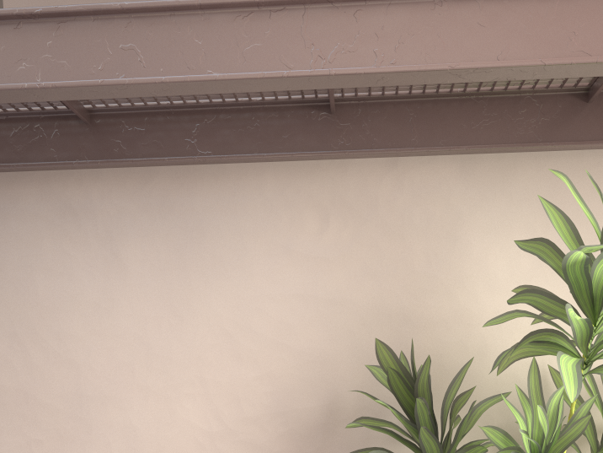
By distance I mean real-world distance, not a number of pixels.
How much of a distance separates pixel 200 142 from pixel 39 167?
0.58 m

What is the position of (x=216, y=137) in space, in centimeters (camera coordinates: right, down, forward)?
(-30, -30, 290)

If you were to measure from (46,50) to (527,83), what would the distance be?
4.99 ft

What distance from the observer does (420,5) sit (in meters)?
2.19

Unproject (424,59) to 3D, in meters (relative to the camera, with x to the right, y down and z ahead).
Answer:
(0.32, -0.41, 2.16)

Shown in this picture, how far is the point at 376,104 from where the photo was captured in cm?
287

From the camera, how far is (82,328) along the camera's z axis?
9.25ft

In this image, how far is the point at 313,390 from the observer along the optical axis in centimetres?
271

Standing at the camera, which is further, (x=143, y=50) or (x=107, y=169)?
(x=107, y=169)

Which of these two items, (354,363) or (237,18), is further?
(354,363)

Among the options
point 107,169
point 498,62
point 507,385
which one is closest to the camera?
point 498,62

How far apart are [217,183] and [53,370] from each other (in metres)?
0.91

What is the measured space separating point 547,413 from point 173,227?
1.49 m

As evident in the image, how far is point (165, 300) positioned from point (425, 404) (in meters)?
1.08

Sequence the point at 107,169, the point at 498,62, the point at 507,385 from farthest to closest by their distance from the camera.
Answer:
the point at 107,169 → the point at 507,385 → the point at 498,62

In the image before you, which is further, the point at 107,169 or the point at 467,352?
the point at 107,169

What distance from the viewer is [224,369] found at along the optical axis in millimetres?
2751

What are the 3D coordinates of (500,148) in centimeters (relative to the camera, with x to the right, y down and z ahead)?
(68, -25, 278)

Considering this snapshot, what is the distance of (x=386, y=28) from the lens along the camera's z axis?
2.18m

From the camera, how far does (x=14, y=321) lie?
2844mm

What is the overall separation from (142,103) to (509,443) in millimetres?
1735

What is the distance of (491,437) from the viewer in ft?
6.58

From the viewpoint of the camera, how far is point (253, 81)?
7.13 feet
